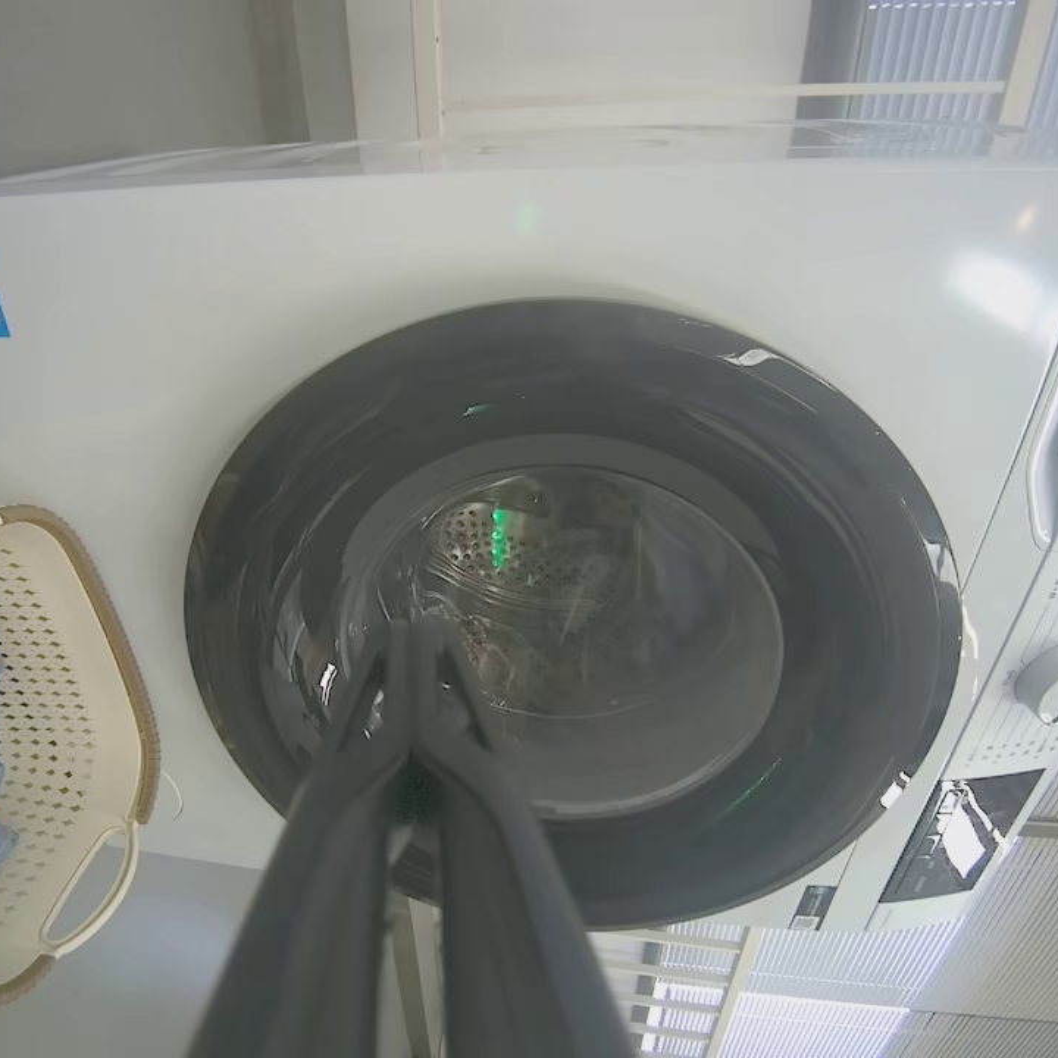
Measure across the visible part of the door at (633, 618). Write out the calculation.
True size ≈ 43.5 cm
Edge pixels: (222, 469), (924, 725)
Size in pixels = √((924 - 222)² + (725 - 469)²) = 747 px
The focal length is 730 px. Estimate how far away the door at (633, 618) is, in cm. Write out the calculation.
Distance from the camera = focal length × true size / size in pixels = 730 × 43.5 / 747 = 42.5 cm
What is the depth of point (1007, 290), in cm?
32.8
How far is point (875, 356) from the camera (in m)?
0.36
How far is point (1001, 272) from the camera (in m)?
0.32
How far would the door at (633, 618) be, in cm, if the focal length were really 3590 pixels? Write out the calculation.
Distance from the camera = focal length × true size / size in pixels = 3590 × 43.5 / 747 = 209.1 cm
